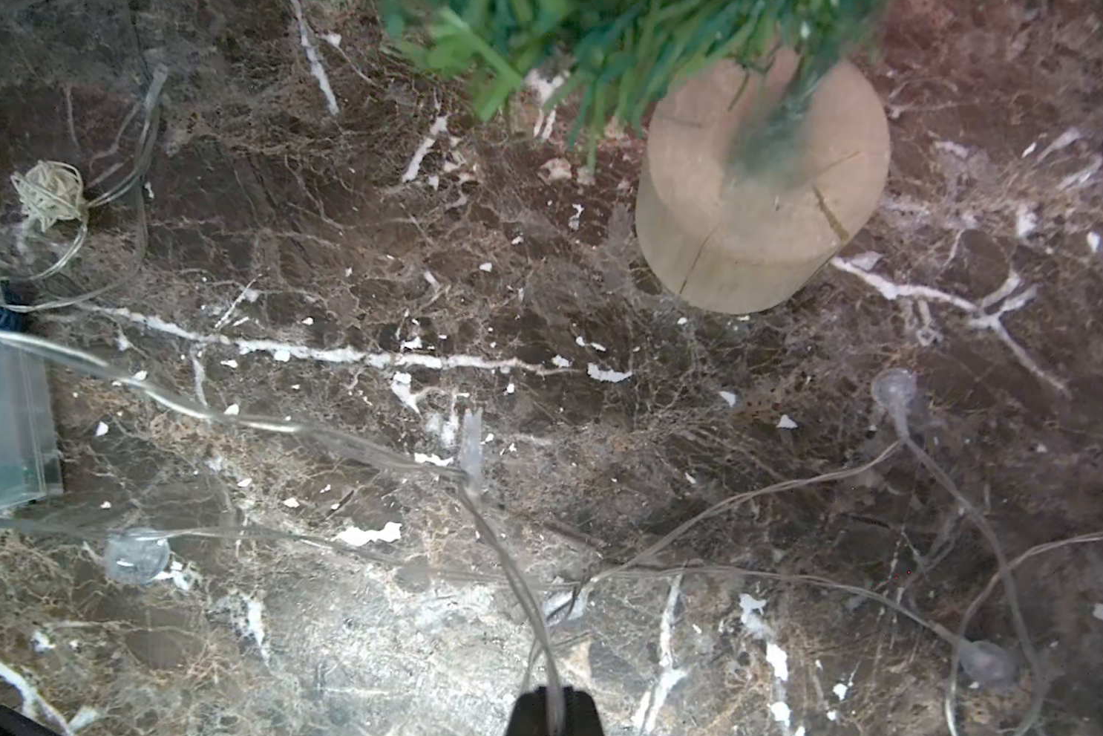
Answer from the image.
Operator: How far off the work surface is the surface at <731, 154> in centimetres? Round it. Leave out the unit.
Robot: 5
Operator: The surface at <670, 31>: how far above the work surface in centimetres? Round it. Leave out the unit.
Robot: 15
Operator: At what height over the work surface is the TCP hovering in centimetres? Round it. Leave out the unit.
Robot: 14
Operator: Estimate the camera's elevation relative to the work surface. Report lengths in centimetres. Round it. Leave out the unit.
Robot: 24
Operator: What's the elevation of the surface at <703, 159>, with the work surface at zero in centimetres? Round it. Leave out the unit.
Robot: 5
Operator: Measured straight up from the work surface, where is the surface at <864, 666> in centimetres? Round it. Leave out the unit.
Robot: 0
